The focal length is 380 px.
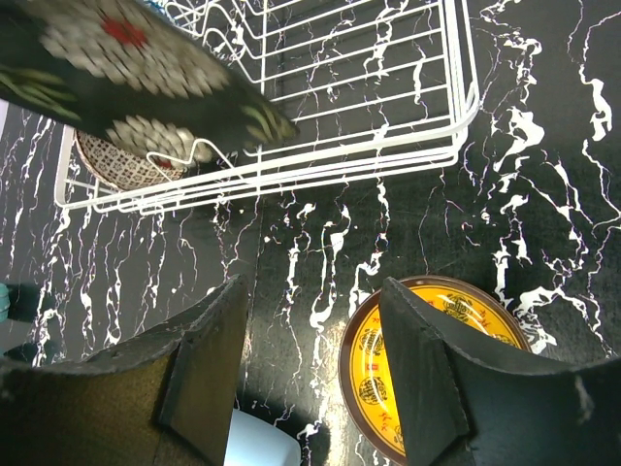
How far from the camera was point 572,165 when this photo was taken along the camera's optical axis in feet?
0.97

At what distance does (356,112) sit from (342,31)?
0.337ft

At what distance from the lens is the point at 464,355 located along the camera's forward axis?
0.07 metres

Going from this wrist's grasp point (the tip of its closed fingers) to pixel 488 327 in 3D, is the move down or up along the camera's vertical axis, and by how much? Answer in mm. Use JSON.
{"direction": "down", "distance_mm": 51}

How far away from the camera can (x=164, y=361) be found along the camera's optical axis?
0.234 ft

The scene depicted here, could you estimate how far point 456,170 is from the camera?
33.5 cm

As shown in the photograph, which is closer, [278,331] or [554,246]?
[554,246]

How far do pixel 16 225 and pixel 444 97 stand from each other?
0.68 metres

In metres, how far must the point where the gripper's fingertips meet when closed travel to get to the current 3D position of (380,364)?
0.21

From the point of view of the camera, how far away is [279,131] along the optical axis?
0.33 metres

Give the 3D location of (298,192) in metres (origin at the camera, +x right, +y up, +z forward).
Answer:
(-0.017, 0.047, 0.399)

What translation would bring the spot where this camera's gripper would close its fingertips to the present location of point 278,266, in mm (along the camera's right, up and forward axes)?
(-35, -11, 243)

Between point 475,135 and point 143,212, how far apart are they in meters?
0.40

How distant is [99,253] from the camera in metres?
0.52

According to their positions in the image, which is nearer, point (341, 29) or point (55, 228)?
point (341, 29)

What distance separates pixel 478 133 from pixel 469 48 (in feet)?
0.28

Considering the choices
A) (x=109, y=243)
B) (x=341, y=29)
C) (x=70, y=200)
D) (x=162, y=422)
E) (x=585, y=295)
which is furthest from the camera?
(x=70, y=200)

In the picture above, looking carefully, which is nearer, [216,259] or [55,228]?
[216,259]

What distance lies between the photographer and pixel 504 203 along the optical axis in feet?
1.03

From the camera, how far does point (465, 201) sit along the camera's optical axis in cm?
32.6

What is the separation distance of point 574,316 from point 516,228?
76mm

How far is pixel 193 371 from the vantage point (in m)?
0.09

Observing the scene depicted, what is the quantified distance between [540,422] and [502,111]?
33.7 cm

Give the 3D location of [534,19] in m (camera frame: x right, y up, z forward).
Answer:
(0.193, 0.191, 0.330)

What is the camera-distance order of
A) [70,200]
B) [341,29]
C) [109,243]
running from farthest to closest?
1. [70,200]
2. [109,243]
3. [341,29]

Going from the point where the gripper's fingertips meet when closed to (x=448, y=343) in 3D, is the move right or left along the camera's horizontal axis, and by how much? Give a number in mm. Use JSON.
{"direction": "right", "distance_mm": 31}

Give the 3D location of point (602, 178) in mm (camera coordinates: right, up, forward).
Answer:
(220, 45, 287)
